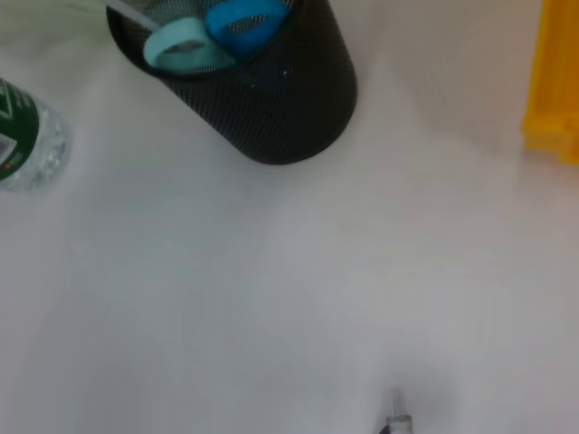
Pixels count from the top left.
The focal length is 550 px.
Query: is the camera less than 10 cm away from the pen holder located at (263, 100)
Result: No.
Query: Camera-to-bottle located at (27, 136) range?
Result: The distance from the camera to the bottle located at (27, 136) is 30.0 cm.
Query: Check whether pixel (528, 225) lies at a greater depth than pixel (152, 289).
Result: No.
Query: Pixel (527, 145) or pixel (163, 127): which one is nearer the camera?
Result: Checking pixel (527, 145) against pixel (163, 127), the one with less depth is pixel (527, 145).
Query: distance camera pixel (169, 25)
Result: From the lens, pixel (169, 25) is about 19.9 cm away.
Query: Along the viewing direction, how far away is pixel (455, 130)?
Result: From the lens, pixel (455, 130) is about 26.8 cm away.
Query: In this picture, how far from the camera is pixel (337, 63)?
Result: The camera is separated from pixel (337, 63) by 25.0 cm.
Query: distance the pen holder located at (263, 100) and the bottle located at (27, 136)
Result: The segment joining the pen holder located at (263, 100) and the bottle located at (27, 136) has a length of 15.5 cm.
